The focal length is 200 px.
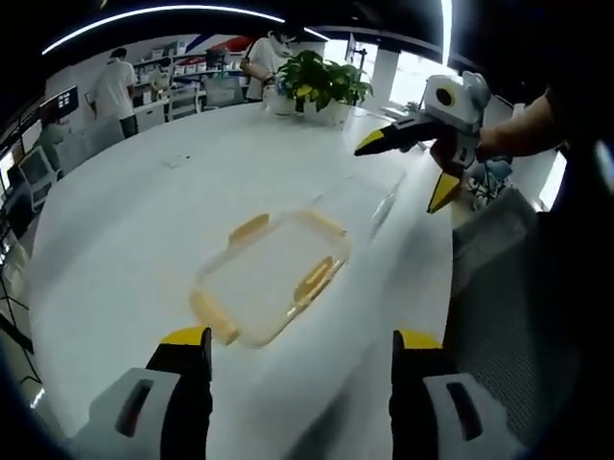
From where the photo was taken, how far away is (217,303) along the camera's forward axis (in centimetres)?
18.4

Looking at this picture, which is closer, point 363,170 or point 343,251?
point 343,251

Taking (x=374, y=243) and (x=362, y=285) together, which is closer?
(x=362, y=285)

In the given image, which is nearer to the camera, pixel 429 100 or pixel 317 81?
pixel 429 100

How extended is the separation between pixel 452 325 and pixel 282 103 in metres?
1.003

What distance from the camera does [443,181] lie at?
16.7cm

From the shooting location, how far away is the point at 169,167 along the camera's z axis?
373 mm

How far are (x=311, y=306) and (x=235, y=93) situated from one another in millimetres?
2746

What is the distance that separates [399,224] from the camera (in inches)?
12.59

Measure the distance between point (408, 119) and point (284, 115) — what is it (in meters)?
0.761

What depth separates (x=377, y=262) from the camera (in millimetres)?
253

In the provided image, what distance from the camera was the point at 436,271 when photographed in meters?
0.254

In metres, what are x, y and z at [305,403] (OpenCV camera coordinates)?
(0.001, 0.140, 0.128)

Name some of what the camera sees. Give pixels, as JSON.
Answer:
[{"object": "clear lid", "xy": [369, 199]}, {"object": "white table", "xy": [124, 240]}]

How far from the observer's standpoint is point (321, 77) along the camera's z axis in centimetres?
58.7

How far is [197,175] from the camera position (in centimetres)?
35.1

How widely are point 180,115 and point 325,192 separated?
9.940 ft

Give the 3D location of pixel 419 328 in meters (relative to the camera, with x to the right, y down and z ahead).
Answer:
(0.133, 0.104, 0.189)
